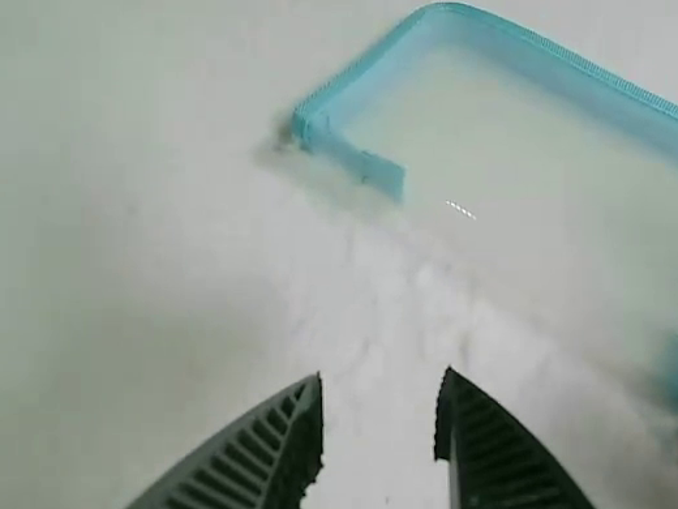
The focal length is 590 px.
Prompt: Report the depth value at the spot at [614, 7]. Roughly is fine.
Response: Somewhere near 33 cm.

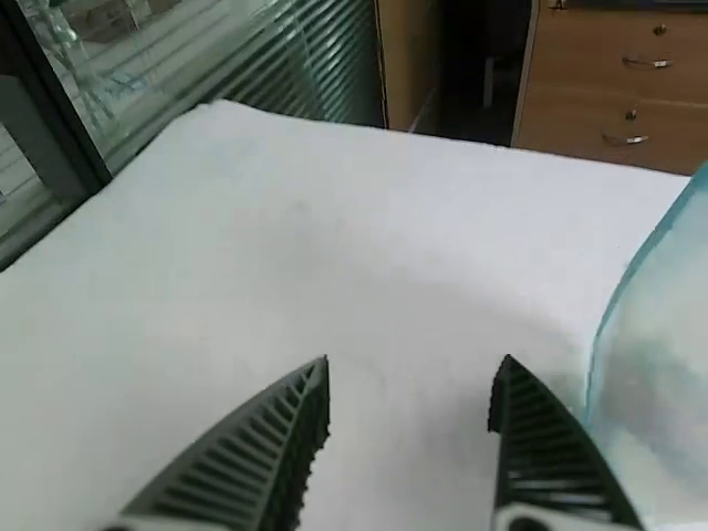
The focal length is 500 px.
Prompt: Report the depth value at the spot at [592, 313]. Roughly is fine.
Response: Somewhere near 39 cm.

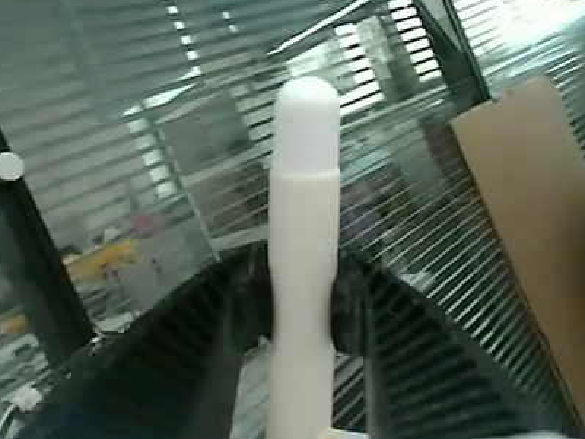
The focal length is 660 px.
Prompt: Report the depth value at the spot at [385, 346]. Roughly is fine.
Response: Somewhere near 10 cm.

